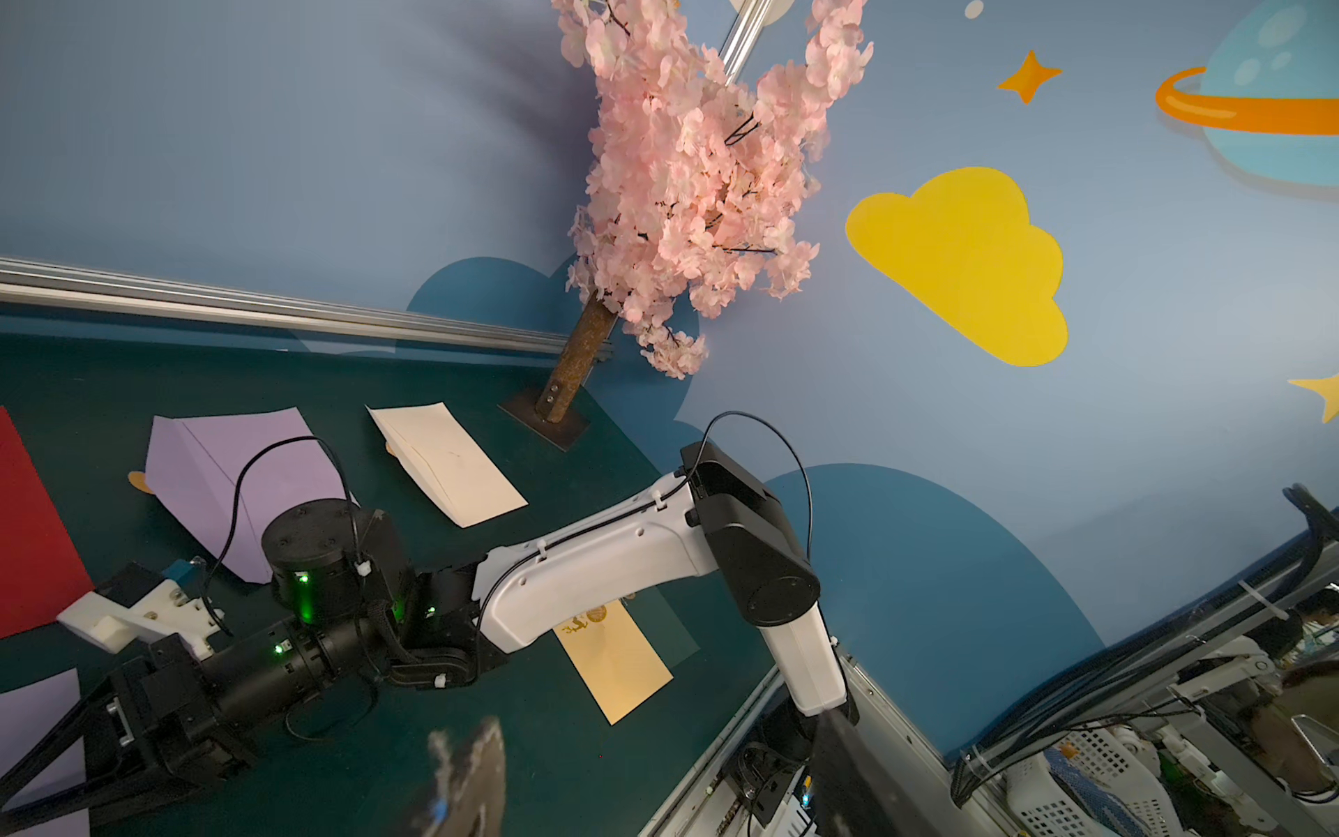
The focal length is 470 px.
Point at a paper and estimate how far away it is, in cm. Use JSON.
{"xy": [429, 443], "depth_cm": 63.7}
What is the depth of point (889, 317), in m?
0.736
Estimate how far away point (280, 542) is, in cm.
26.5
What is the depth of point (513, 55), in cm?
59.6
